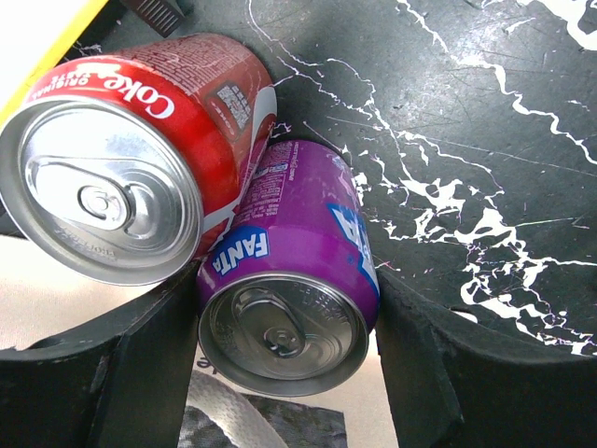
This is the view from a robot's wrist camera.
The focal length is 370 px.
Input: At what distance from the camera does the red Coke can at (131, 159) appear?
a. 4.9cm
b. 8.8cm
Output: b
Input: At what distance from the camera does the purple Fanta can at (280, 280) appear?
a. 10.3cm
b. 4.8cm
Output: a
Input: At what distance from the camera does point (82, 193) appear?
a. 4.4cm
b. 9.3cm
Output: b
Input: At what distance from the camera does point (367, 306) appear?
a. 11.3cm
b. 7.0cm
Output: a
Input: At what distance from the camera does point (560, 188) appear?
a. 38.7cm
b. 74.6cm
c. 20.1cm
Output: c
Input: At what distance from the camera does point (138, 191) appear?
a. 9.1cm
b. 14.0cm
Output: a
